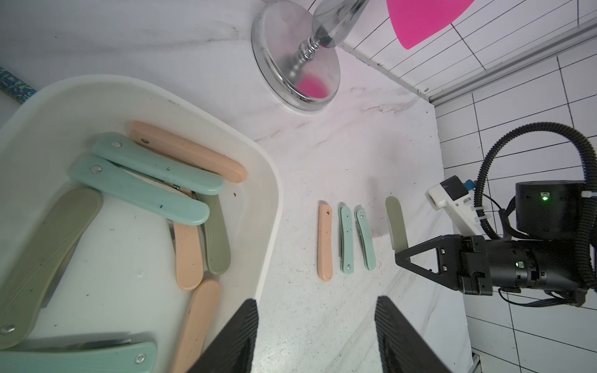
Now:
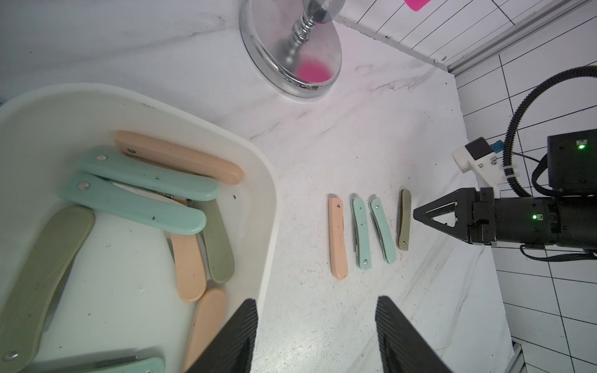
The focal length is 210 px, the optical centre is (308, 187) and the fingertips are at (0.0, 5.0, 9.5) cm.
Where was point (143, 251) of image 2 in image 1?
[145, 237]
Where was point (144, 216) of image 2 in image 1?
[152, 203]
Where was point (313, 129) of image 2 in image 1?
[310, 139]
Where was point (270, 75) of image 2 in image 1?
[275, 86]
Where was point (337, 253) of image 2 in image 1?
[324, 256]
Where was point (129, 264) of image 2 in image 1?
[130, 248]
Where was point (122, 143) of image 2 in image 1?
[138, 133]
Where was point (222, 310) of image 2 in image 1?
[216, 300]
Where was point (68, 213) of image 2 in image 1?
[78, 194]
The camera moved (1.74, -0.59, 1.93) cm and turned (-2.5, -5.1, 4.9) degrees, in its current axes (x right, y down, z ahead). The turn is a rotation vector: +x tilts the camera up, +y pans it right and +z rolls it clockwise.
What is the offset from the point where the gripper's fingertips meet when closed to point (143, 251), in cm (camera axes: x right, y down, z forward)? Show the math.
In image 1: (145, 237)
Lens distortion: small
With the camera's turn undone = (145, 237) rotated by (2.5, 5.1, -4.9) degrees = (179, 237)
Parallax in x = 179 - 143 = 36 px
Pixels from centre = 179 - 308 = -129 px
Depth = (focal length * move right - pixels from centre * move ahead) / parallax = (210 * 1.74 - (-129) * 1.93) / 36 = (365.4 - (-248.97)) / 36 = 614.37 / 36 = 17.1 cm
Right of the camera ~ -13.5 cm
Down from the camera ~ 4.9 cm
Offset = (right, down, depth) - fingertips = (-13.5, 4.9, 17.1) - (0.0, 5.0, 9.5) = (-13.5, -0.1, 7.6) cm
Between the fingers? no
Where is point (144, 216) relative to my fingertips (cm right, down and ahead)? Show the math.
In image 1: (152, 203)
Lens distortion: small
With the camera's turn undone = (152, 203) rotated by (2.5, 5.1, -4.9) degrees = (181, 205)
Parallax in x = 181 - 144 = 37 px
Pixels from centre = 181 - 308 = -127 px
Depth = (focal length * move right - pixels from centre * move ahead) / parallax = (210 * 1.74 - (-127) * 1.93) / 37 = (365.4 - (-245.11)) / 37 = 610.51 / 37 = 16.5 cm
Right of the camera = (x - centre x) * depth / focal length = (144 - 308) * 16.5 / 210 = -12.9 cm
Down from the camera = (y - centre y) * depth / focal length = (216 - 187) * 16.5 / 210 = 2.3 cm
Offset = (right, down, depth) - fingertips = (-12.9, 2.3, 16.5) - (0.0, 5.0, 9.5) = (-12.9, -2.7, 7.0) cm
Between the fingers? no
